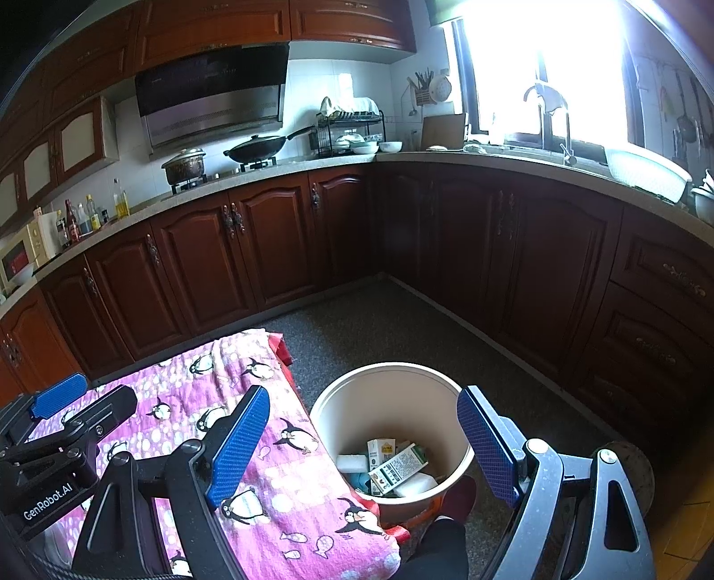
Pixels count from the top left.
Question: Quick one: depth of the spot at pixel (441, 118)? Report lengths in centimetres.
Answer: 140.7 cm

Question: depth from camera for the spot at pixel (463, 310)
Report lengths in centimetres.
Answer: 121.4 cm

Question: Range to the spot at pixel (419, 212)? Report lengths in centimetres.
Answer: 122.5 cm

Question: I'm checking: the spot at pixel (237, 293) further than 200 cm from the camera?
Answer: nope

